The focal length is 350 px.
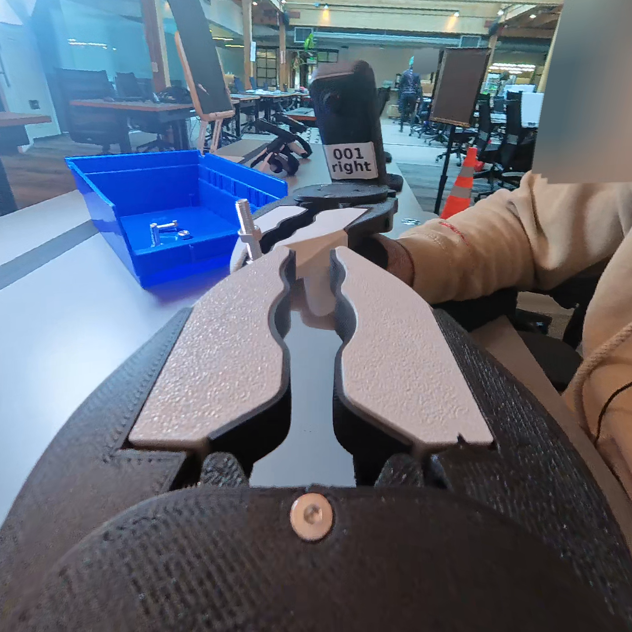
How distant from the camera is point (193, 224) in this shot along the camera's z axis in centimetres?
57.7

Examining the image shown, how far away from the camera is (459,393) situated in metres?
0.07

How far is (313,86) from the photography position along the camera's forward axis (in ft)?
0.74

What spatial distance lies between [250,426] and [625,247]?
0.30m

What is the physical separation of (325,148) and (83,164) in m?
0.46

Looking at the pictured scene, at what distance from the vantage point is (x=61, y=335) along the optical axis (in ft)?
1.09

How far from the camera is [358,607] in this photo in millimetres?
47

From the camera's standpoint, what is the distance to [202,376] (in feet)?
0.25

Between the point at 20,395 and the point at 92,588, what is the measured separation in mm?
300

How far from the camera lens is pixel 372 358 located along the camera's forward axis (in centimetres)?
8.2

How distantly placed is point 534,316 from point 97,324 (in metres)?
1.66

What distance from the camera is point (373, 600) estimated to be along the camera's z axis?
47mm

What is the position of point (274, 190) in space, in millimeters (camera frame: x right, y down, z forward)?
(-59, -180, 476)

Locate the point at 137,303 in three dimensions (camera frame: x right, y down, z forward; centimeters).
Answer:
(-19.3, -1.7, 38.1)

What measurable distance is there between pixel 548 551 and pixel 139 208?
681mm

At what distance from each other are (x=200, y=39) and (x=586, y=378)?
1.30 m

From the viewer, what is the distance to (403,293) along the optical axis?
0.10 meters

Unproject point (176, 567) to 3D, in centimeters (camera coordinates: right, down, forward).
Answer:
(-1.8, 3.1, 4.9)
